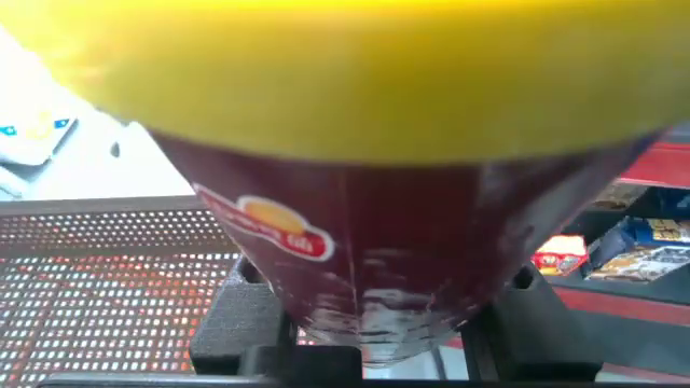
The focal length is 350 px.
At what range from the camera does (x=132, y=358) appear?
1.220ft

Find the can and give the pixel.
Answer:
(367, 259)

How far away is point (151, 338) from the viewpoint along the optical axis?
38.0 centimetres

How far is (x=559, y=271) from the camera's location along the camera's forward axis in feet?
2.17
